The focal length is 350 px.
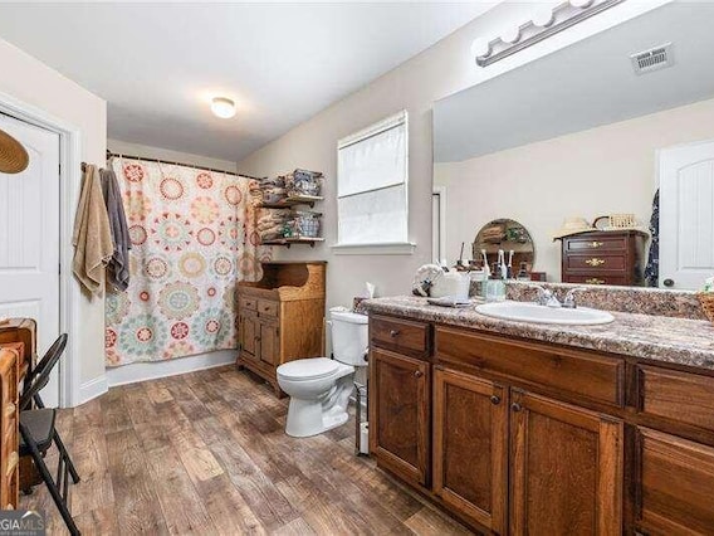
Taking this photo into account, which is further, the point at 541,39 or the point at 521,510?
the point at 541,39

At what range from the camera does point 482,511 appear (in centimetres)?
127

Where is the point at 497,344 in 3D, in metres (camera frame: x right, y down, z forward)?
(0.50, 0.27, 1.22)

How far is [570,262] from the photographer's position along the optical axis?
153 cm

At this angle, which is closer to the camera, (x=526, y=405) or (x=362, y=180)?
(x=526, y=405)

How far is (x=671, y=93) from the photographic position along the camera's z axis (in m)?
1.24

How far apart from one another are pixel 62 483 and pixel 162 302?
1.74 meters

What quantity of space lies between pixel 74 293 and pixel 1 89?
1.34m

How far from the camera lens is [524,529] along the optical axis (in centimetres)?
115

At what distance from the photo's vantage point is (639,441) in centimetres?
90

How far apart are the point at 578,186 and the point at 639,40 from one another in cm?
57

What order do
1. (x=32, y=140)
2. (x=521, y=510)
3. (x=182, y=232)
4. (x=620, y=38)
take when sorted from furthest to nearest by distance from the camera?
(x=182, y=232), (x=32, y=140), (x=620, y=38), (x=521, y=510)

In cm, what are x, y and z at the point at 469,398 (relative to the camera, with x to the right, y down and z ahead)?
(43, 50, 132)

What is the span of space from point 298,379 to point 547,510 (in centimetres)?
140

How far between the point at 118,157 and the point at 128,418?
6.90 feet

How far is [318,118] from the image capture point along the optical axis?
311cm

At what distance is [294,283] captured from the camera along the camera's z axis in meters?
3.44

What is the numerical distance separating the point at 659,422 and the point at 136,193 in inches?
145

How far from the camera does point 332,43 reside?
212 centimetres

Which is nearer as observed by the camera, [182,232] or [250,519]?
[250,519]

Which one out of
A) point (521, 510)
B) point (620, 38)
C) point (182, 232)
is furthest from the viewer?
point (182, 232)

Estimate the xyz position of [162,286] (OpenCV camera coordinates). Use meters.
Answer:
(-1.77, 0.17, 3.26)

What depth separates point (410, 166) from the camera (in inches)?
87.9
